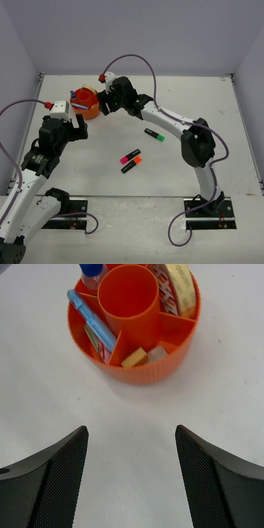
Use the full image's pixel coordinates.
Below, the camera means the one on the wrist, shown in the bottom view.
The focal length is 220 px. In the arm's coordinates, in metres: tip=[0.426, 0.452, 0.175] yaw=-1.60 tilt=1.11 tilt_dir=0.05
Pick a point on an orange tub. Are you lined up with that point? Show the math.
Orange tub: pixel (140, 375)
Going straight down, the gripper lands at: (149, 437)
Gap right in the image ≈ -0.003 m
Gap up in the image ≈ 0.065 m
Image right, in the arm's axes = (cos(yaw), sin(yaw)) = (cos(-1.60), sin(-1.60)) = (-0.029, -1.000)
Image up, in the arm's axes = (-sin(yaw), cos(yaw)) = (1.000, -0.029)
Move = gap right · image right + gap up · image up = -0.003 · (-0.029, -1.000) + 0.065 · (1.000, -0.029) = (0.065, 0.001) m
Target = tip + move = (0.426, 0.452) + (0.065, 0.001) = (0.491, 0.453) m
Length of the move = √(0.065² + 0.001²) = 0.065 m
Lined up (within 0.02 m)? 0.065 ≥ 0.02, so no
